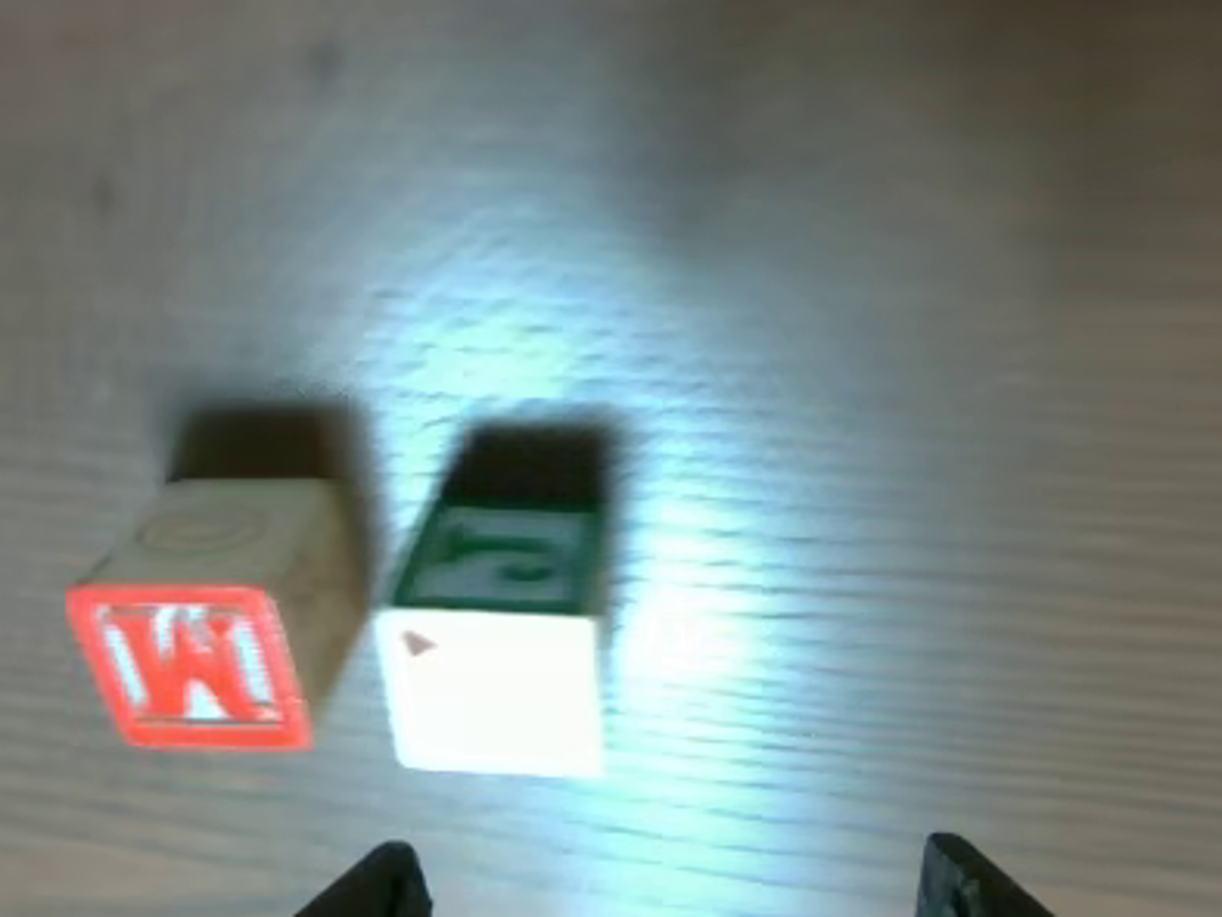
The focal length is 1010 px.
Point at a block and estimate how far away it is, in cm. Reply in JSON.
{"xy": [216, 607], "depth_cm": 13.8}
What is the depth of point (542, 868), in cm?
20.9
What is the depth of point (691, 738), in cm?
18.7
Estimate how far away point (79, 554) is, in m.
0.172
